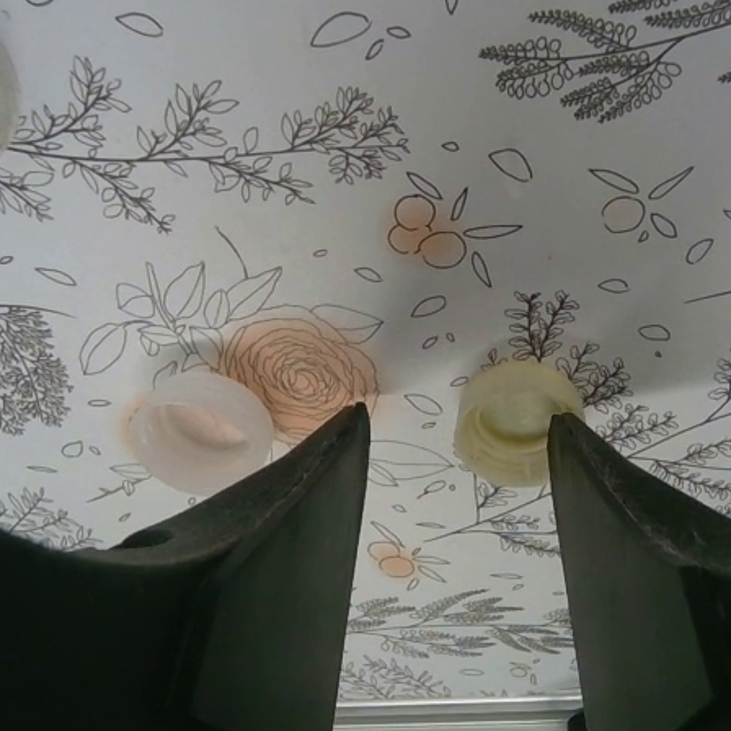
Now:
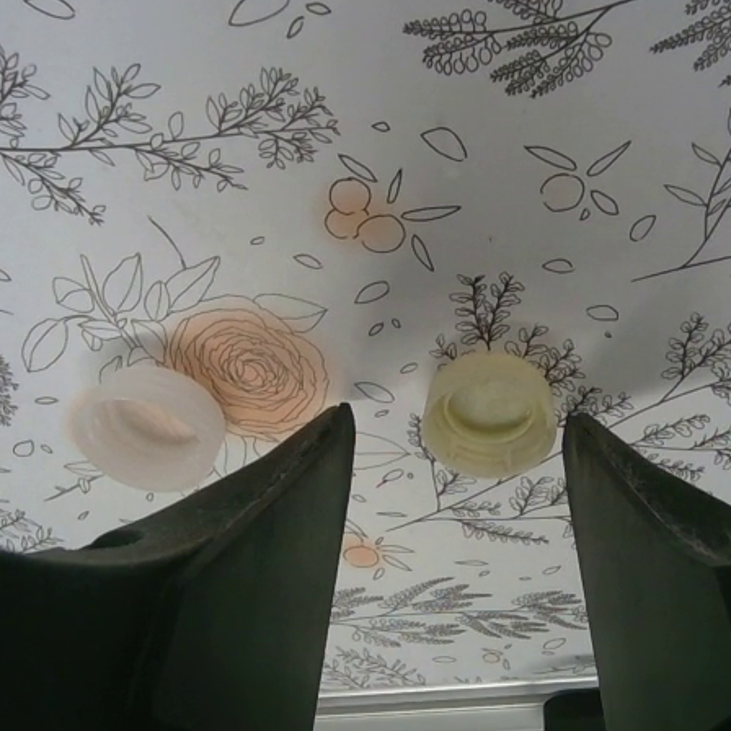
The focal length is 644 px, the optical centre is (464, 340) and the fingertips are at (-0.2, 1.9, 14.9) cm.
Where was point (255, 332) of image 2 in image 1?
[310, 341]
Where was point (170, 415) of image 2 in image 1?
[220, 420]
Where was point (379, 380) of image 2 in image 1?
[429, 392]
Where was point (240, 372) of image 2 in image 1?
[292, 381]
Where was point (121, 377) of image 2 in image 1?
[175, 382]
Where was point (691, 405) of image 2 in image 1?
out of view
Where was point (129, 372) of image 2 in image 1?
[183, 378]
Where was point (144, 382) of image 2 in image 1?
[197, 388]
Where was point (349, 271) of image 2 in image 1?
[408, 285]
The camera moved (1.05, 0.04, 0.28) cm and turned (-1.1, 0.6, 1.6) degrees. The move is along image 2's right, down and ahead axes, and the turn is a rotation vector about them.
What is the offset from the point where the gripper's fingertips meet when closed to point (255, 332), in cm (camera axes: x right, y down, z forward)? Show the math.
Match in image 1: (310, 341)
Lens distortion: small
With the camera's turn undone = (310, 341) rotated by (1.1, -0.6, -1.6) degrees = (303, 333)
Parallax in x = 303 - 255 = 48 px
Pixels from centre = 303 - 464 = -161 px
Depth = (focal length * move right - pixels from centre * move ahead) / parallax = (644 * 1.05 - (-161) * 0.28) / 48 = (676.2 - (-45.08)) / 48 = 721.28 / 48 = 15.0 cm
Right of the camera = (x - centre x) * depth / focal length = (255 - 464) * 15.0 / 644 = -4.9 cm
Down from the camera = (y - centre y) * depth / focal length = (332 - 340) * 15.0 / 644 = -0.2 cm
From the fingertips = (right, down, depth) - fingertips = (-4.9, -0.2, 15.0) - (-0.2, 1.9, 14.9) = (-4.7, -2.1, 0.1) cm
Is that point where the fingertips would close? no
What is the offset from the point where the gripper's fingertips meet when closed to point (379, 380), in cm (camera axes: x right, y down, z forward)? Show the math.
Match in image 1: (429, 392)
Lens distortion: small
With the camera's turn undone = (429, 392) rotated by (1.1, -0.6, -1.6) degrees = (424, 381)
Parallax in x = 424 - 379 = 45 px
Pixels from centre = 424 - 464 = -40 px
Depth = (focal length * move right - pixels from centre * move ahead) / parallax = (644 * 1.05 - (-40) * 0.28) / 45 = (676.2 - (-11.2)) / 45 = 687.4 / 45 = 15.3 cm
Right of the camera = (x - centre x) * depth / focal length = (379 - 464) * 15.3 / 644 = -2.0 cm
Down from the camera = (y - centre y) * depth / focal length = (380 - 340) * 15.3 / 644 = 1.0 cm
From the fingertips = (right, down, depth) - fingertips = (-2.0, 1.0, 15.3) - (-0.2, 1.9, 14.9) = (-1.8, -0.9, 0.4) cm
Is that point where the fingertips would close? maybe
